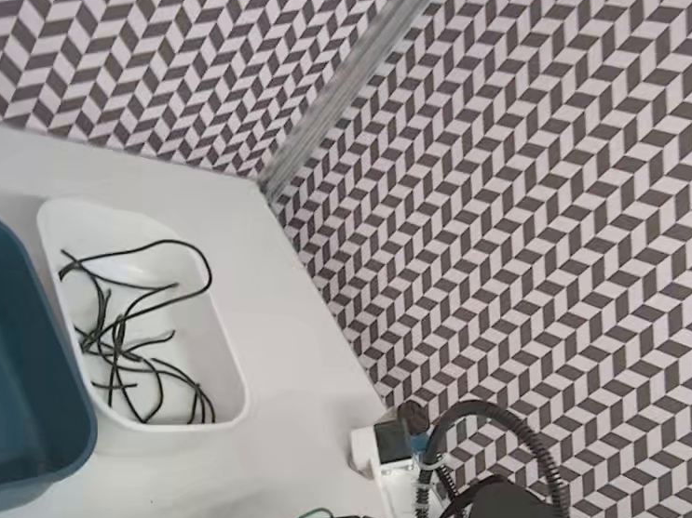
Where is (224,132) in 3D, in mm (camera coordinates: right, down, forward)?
(-167, -160, 964)

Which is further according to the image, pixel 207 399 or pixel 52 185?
pixel 52 185

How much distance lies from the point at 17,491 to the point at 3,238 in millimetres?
225

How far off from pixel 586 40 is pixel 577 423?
43.3 centimetres

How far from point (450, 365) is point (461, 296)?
93mm

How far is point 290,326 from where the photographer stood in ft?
2.869

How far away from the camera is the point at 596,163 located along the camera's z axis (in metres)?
0.759

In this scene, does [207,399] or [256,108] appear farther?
[256,108]

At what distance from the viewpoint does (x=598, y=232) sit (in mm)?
749

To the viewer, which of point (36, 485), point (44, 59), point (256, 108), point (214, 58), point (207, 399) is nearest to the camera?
point (36, 485)

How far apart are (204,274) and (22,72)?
27.6cm

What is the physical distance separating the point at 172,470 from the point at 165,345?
14.2 cm

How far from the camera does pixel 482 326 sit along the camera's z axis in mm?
832

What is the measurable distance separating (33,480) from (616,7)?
74.9 centimetres

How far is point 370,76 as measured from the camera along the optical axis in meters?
0.968

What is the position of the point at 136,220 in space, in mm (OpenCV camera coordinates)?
(-223, -30, 716)

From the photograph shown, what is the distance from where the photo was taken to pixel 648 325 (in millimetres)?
704

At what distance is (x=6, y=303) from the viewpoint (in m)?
0.560

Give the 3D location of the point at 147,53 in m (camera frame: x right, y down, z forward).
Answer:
(-0.227, -0.216, 0.807)

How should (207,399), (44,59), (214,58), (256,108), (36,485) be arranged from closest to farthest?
1. (36,485)
2. (207,399)
3. (44,59)
4. (214,58)
5. (256,108)

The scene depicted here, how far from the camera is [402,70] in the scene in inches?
36.84

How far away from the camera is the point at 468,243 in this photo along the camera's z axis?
0.856m

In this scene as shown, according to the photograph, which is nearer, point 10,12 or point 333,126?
point 10,12
